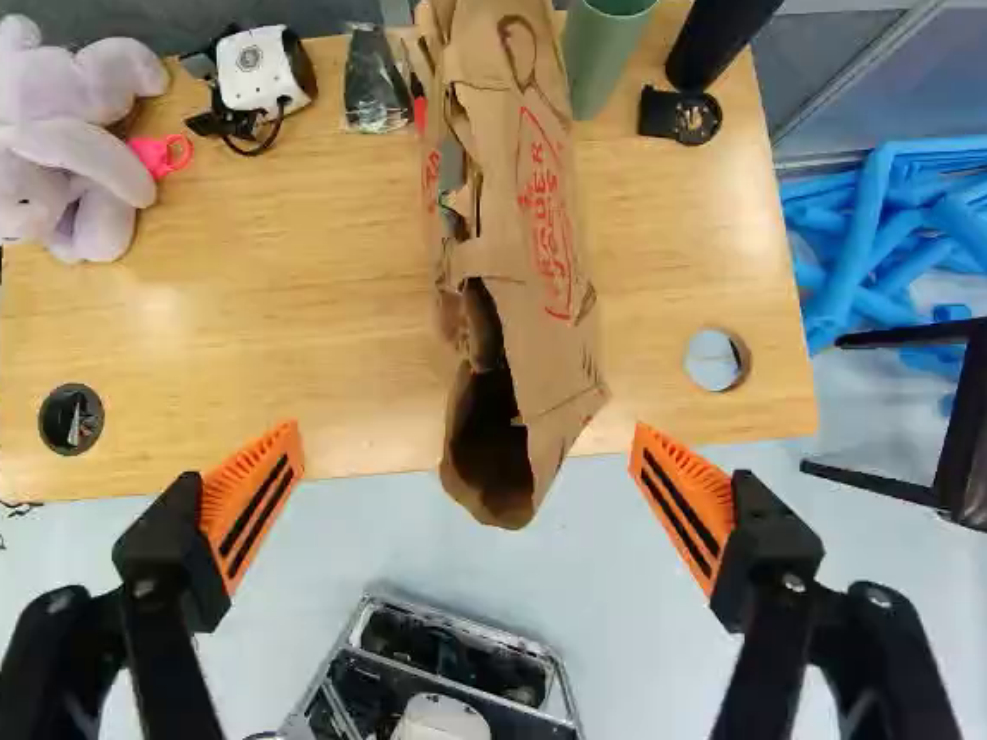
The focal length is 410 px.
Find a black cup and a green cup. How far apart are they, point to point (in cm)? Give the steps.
Black cup: at (738, 0), depth: about 40.3 cm
Green cup: at (607, 21), depth: about 38.3 cm
Difference across the image: about 14.5 cm
Depth difference = 40.3 - 38.3 = 2.0 cm
Total distance = sqrt(difference across the image^2 + depth difference^2) = sqrt(14.5^2 + 2.0^2) = 14.6 cm
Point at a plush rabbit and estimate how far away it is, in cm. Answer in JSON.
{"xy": [52, 145], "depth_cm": 41.1}
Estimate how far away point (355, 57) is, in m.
0.551
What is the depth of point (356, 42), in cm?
55.9
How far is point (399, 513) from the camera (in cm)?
119.3
